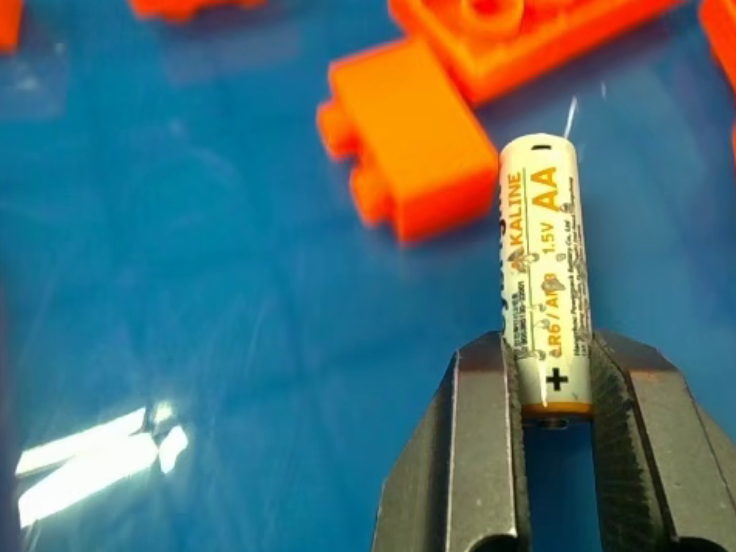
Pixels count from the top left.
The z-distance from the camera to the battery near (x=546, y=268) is 10 centimeters.
